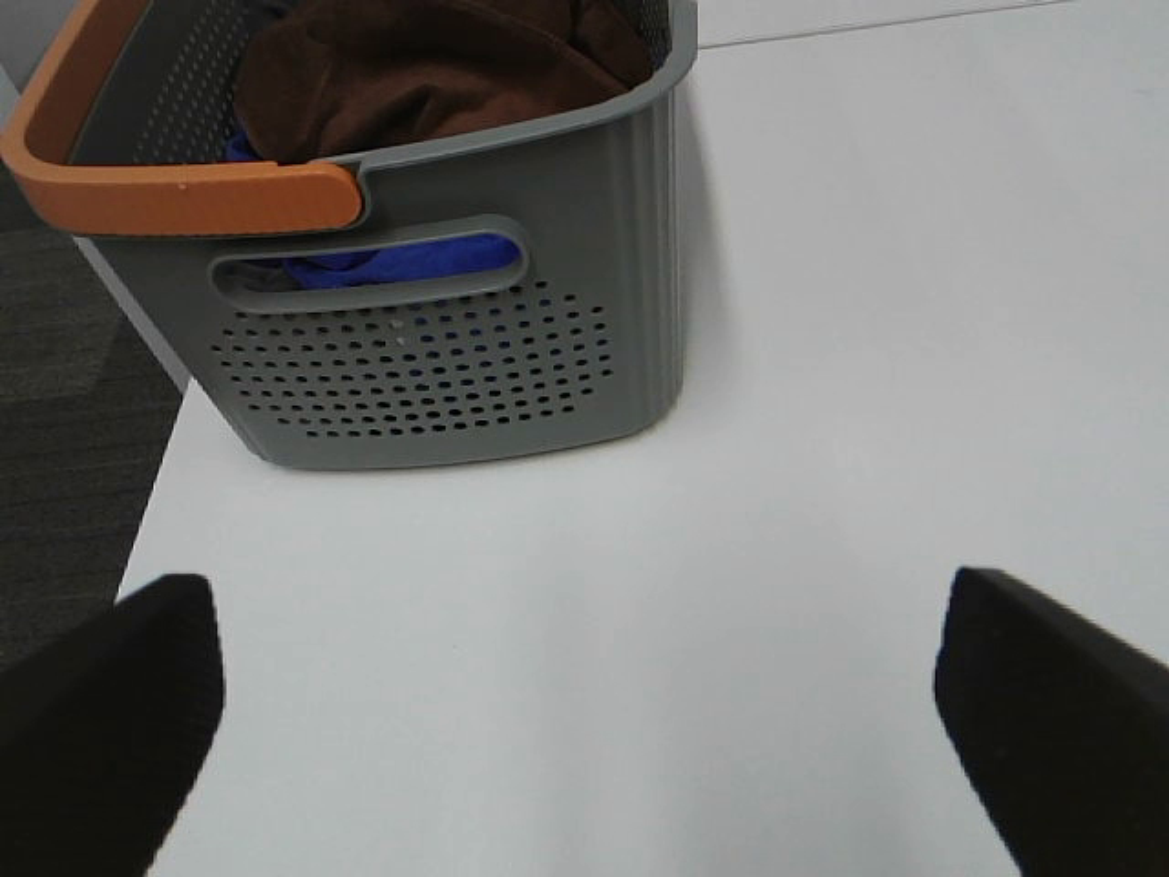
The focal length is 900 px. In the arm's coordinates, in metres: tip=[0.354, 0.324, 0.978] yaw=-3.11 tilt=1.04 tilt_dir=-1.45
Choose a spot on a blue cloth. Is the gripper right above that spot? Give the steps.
Blue cloth: at (393, 267)
Where the gripper would land: below the image
Error right in the image ≈ -0.089 m
Error up in the image ≈ 0.211 m
Image right, in the arm's axes = (cos(yaw), sin(yaw)) = (cos(-3.11), sin(-3.11)) = (-1.000, -0.032)
Image up, in the arm's axes = (-sin(yaw), cos(yaw)) = (0.032, -1.000)
Move = error right × image right + error up × image up = -0.089 × (-1.000, -0.032) + 0.211 × (0.032, -1.000) = (0.096, -0.208) m
Target = tip + move = (0.354, 0.324) + (0.096, -0.208) = (0.450, 0.116) m
Length of the move = √(0.096² + (-0.208)²) = 0.229 m
Lined up (within 0.02 m)? 0.229 ≥ 0.02, so no
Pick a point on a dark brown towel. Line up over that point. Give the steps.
Dark brown towel: at (430, 64)
Where the gripper would land: below the image
Error right in the image ≈ -0.100 m
Error up in the image ≈ 0.394 m
Image right, in the arm's axes = (cos(yaw), sin(yaw)) = (cos(-3.11), sin(-3.11)) = (-1.000, -0.032)
Image up, in the arm's axes = (-sin(yaw), cos(yaw)) = (0.032, -1.000)
Move = error right × image right + error up × image up = -0.100 × (-1.000, -0.032) + 0.394 × (0.032, -1.000) = (0.113, -0.391) m
Target = tip + move = (0.354, 0.324) + (0.113, -0.391) = (0.467, -0.067) m
Length of the move = √(0.113² + (-0.391)²) = 0.407 m
Lined up before the move (within 0.02 m)? 0.407 ≥ 0.02, so no
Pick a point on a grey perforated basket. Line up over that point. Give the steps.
Grey perforated basket: at (459, 366)
Where the gripper would land: below the image
Error right in the image ≈ -0.076 m
Error up in the image ≈ 0.209 m
Image right, in the arm's axes = (cos(yaw), sin(yaw)) = (cos(-3.11), sin(-3.11)) = (-1.000, -0.032)
Image up, in the arm's axes = (-sin(yaw), cos(yaw)) = (0.032, -1.000)
Move = error right × image right + error up × image up = -0.076 × (-1.000, -0.032) + 0.209 × (0.032, -1.000) = (0.083, -0.207) m
Target = tip + move = (0.354, 0.324) + (0.083, -0.207) = (0.437, 0.117) m
Length of the move = √(0.083² + (-0.207)²) = 0.223 m
Lined up before the move (within 0.02 m)? 0.223 ≥ 0.02, so no
